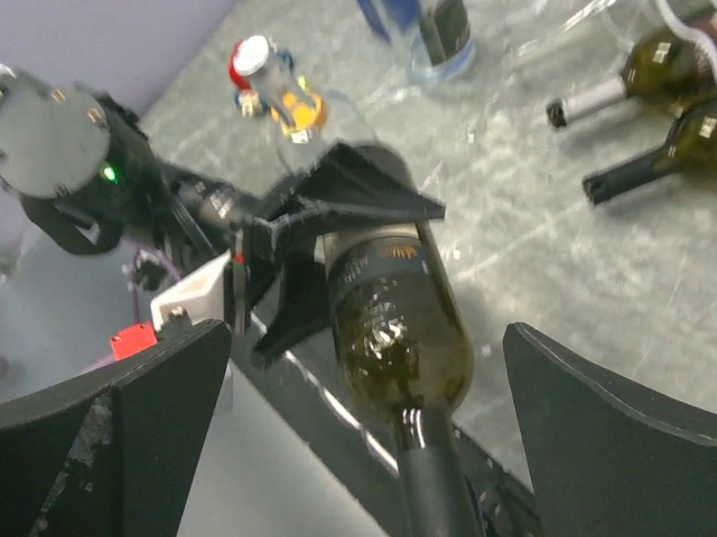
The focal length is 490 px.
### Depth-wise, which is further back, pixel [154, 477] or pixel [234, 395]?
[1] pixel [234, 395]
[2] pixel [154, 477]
1

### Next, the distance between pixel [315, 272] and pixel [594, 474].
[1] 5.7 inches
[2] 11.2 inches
2

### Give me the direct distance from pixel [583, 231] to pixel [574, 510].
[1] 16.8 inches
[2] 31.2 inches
1

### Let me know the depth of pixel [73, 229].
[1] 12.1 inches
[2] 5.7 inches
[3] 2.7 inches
1

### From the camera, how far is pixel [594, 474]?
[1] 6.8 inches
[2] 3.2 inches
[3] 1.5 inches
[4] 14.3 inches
2

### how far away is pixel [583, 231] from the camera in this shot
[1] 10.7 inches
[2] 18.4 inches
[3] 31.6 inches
2

